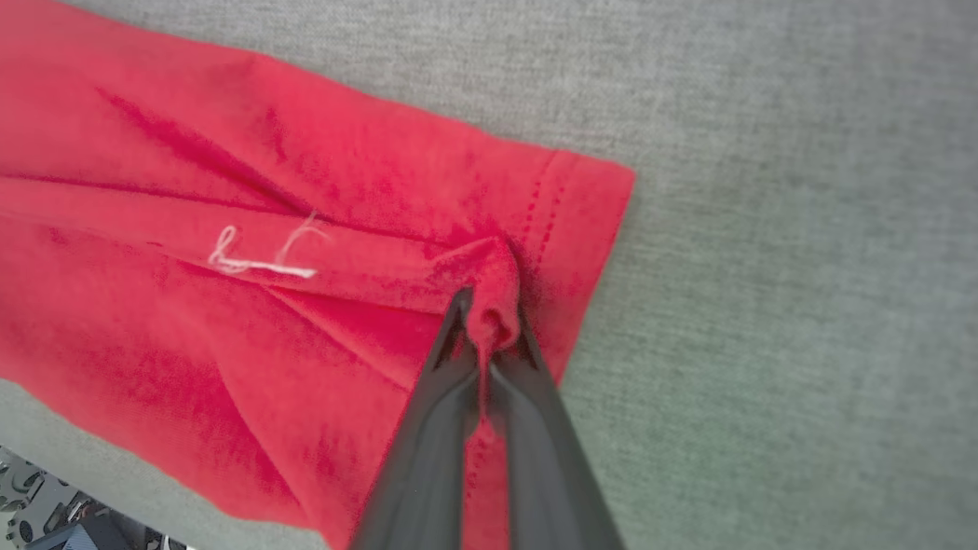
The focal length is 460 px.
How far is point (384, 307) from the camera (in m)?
0.112
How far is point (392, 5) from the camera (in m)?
0.111
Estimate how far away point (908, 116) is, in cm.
8.7
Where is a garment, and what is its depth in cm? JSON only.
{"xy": [164, 252], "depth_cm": 12.2}
